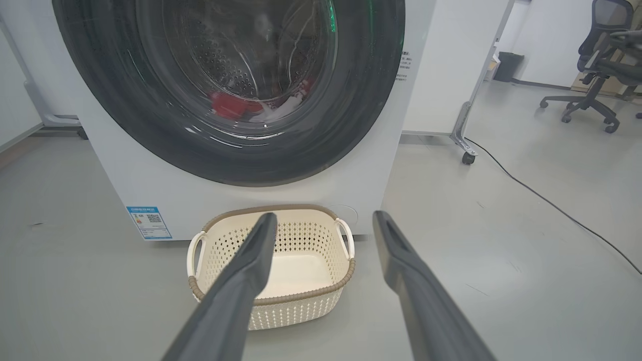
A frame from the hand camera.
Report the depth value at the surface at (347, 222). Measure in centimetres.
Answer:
61.8
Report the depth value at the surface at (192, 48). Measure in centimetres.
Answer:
41.6
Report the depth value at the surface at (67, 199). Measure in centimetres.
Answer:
70.6
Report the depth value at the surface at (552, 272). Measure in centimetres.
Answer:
63.3
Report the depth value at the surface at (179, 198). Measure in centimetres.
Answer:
52.8
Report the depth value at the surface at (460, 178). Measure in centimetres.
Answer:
99.5
